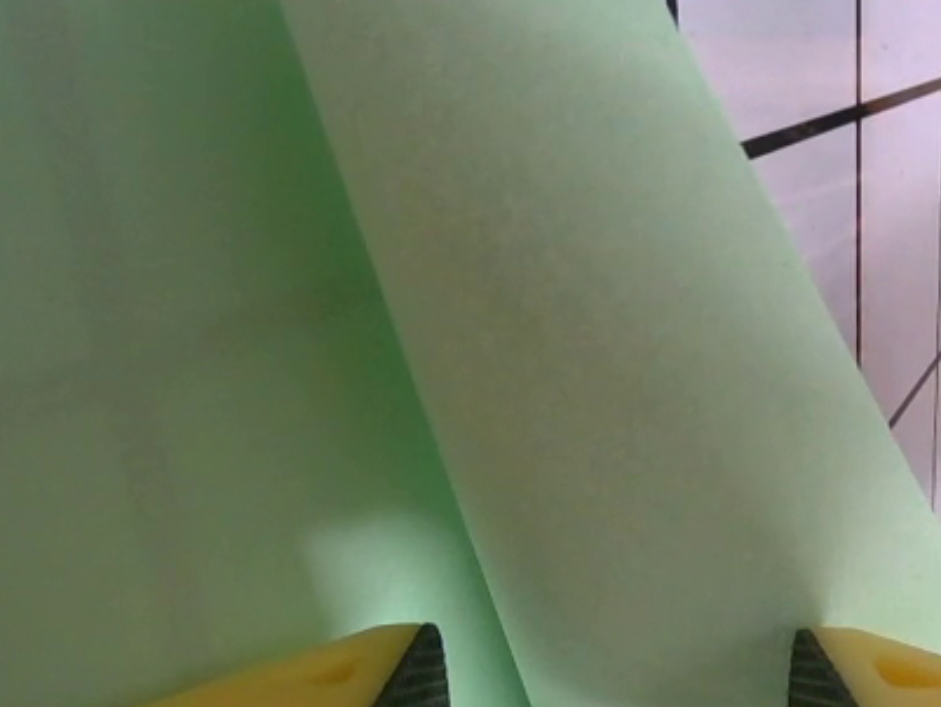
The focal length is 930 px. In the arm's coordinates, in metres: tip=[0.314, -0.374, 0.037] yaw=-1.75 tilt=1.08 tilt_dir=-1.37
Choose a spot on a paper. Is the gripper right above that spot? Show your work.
Paper: pixel (632, 348)
Going straight down, the gripper lands at: (617, 668)
Offset right in the image: about -0.003 m
Offset up in the image: about 0.034 m
Image right, in the arm's axes = (cos(yaw), sin(yaw)) = (cos(-1.75), sin(-1.75)) = (-0.178, -0.984)
Image up, in the arm's axes = (-sin(yaw), cos(yaw)) = (0.984, -0.178)
Move = offset right * image right + offset up * image up = -0.003 * (-0.178, -0.984) + 0.034 * (0.984, -0.178) = (0.034, -0.003) m
New position = tip + move = (0.314, -0.374) + (0.034, -0.003) = (0.348, -0.377) m
Distance to move = sqrt(0.034^2 + (-0.003)^2) = 0.034 m
Lined up (within 0.02 m)? 0.034 >= 0.02, so no
